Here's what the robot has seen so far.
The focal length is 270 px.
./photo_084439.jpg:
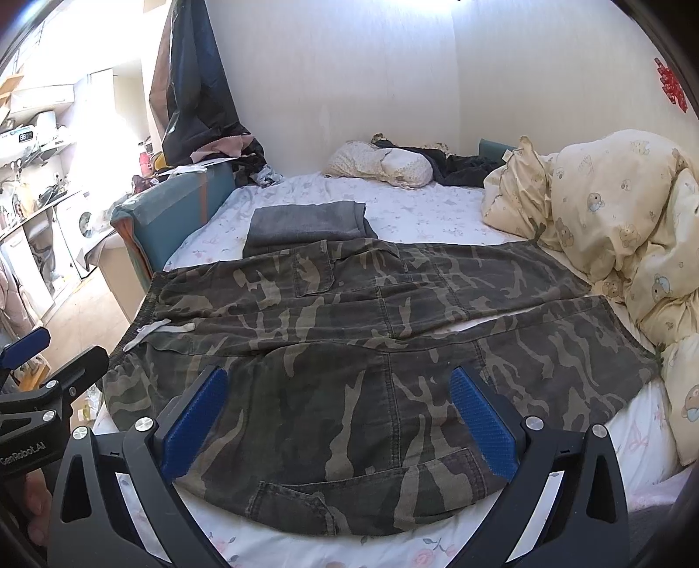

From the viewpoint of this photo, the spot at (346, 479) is 8.5 inches away.
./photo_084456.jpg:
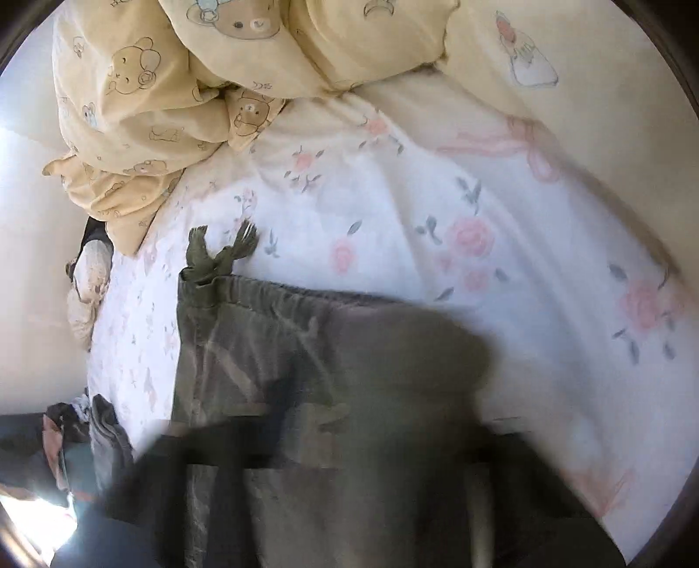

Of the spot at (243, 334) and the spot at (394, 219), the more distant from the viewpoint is the spot at (243, 334).
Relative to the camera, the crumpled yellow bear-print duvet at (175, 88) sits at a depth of 6.0 inches.
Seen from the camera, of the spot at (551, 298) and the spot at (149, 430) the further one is the spot at (149, 430).
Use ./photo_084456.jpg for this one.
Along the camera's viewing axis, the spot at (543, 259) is 3.7 inches out.
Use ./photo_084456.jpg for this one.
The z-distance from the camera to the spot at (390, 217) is 5.6 inches.
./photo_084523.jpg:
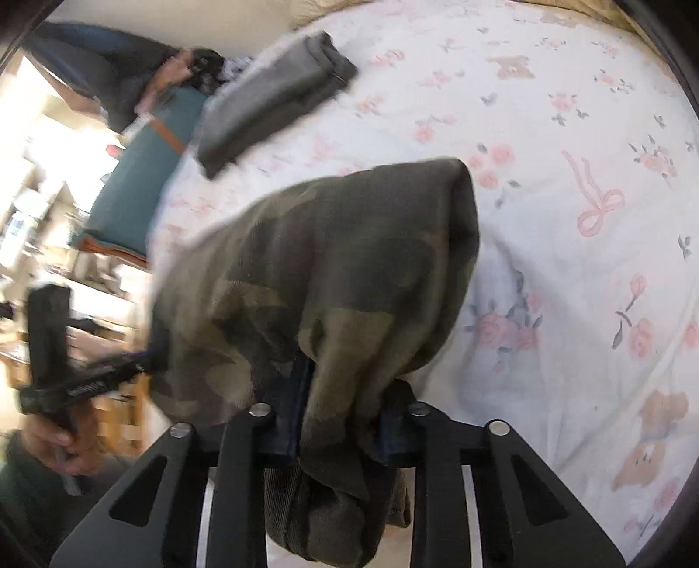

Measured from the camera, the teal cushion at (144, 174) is 20.1 inches away.
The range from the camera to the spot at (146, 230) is 19.1 inches.
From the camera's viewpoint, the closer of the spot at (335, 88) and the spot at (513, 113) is the spot at (513, 113).
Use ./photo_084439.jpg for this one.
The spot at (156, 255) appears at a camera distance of 20.7 inches.
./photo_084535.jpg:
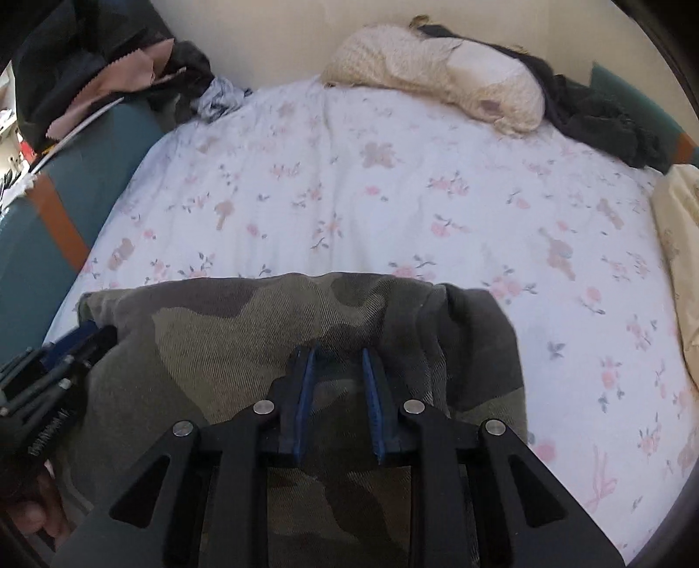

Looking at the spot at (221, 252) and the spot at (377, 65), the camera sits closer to the spot at (221, 252).
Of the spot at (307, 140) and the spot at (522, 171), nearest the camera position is the spot at (522, 171).
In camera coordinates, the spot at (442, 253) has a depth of 9.2 inches.
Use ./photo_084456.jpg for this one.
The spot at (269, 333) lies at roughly 6.4 inches from the camera.
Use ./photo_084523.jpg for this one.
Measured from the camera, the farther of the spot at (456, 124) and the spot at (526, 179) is the spot at (456, 124).
